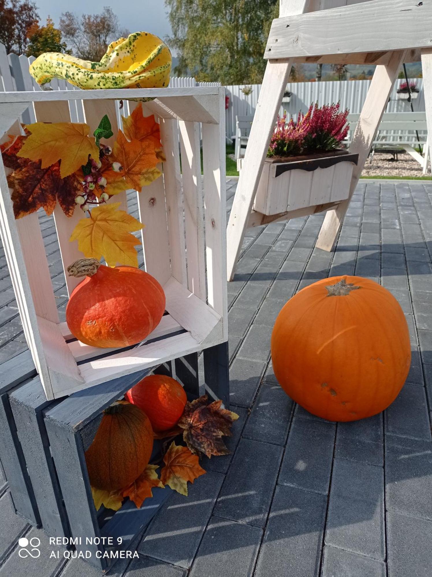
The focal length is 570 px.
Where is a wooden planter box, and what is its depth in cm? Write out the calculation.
Pixel: (304, 181)
Edges: (255, 195), (356, 163)
Size in pixels = √((356 − 255)² + (195 − 163)²) = 106 px
True size ≈ 37.9 cm
Distance = focal length × true size / size in pixels = 570 × 37.9 / 106 = 203.8 cm
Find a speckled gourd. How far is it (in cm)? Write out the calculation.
Pixel: (112, 65)
Edges: (30, 72), (171, 60)
Size in pixels = √((171 − 30)² + (72 − 60)²) = 142 px
True size ≈ 25.7 cm
Distance = focal length × true size / size in pixels = 570 × 25.7 / 142 = 103.2 cm
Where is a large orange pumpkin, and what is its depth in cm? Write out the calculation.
Pixel: (342, 348)
Edges: (340, 276), (343, 419)
Size in pixels = √((343 − 340)² + (419 − 276)²) = 143 px
True size ≈ 33.0 cm
Distance = focal length × true size / size in pixels = 570 × 33.0 / 143 = 131.5 cm
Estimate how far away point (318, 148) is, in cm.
215.3
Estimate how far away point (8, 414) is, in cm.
104.5
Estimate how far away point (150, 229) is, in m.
1.332
